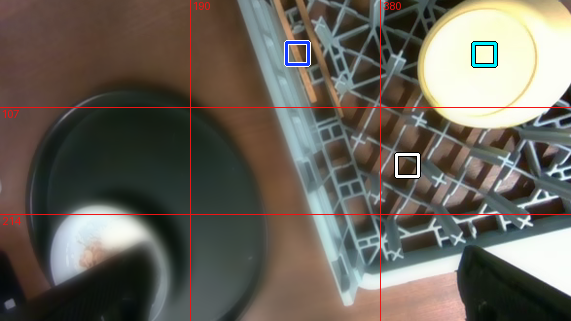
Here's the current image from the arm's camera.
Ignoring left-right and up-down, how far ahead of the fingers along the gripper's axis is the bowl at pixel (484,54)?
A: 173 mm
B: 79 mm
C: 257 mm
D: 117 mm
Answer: A
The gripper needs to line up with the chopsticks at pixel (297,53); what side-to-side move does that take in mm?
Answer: Left 12 mm.
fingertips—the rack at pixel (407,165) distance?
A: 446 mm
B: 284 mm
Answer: B
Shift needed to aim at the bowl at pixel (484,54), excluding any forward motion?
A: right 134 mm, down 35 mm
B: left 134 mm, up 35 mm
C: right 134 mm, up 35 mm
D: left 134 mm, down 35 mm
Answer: C
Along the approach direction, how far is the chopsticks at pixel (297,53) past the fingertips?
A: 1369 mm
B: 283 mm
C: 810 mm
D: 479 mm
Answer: B
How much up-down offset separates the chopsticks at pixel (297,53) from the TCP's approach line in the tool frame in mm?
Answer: Up 20 mm.
